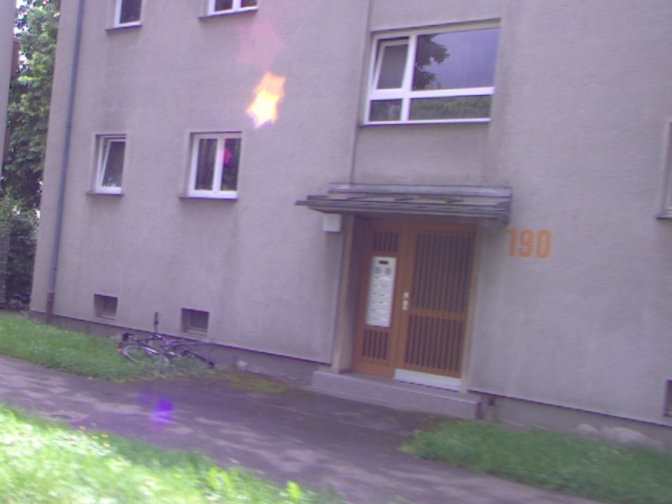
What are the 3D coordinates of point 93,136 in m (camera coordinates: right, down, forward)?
(-4.20, -1.95, 12.73)

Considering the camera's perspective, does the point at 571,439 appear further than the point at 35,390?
Yes

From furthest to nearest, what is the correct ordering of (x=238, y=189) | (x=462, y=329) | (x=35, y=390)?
(x=238, y=189)
(x=462, y=329)
(x=35, y=390)

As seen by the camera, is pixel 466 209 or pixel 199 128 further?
pixel 199 128

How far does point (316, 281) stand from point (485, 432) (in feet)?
11.1

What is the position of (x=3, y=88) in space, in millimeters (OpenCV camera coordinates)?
(-10132, -4877, 21975)

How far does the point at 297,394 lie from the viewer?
967 centimetres

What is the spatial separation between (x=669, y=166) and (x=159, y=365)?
635 centimetres

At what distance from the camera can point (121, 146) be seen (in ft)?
43.4

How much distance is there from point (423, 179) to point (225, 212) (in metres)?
3.01

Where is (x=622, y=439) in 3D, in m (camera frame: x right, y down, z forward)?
(3.05, 1.99, 9.01)

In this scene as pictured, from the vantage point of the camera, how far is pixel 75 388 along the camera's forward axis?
8.04 m

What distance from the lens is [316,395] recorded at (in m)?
9.78

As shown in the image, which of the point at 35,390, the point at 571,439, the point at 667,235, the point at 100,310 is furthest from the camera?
the point at 100,310

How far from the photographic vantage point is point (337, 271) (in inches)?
415

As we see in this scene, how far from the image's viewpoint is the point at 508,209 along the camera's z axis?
9.53m

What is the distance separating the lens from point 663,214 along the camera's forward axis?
9.02 meters

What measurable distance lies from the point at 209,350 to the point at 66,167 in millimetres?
4264

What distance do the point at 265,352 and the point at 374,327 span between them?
159cm

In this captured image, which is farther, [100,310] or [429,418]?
[100,310]

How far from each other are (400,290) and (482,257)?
4.40 ft

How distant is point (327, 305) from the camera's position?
1058 centimetres

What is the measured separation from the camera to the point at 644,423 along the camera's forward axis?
8989 millimetres
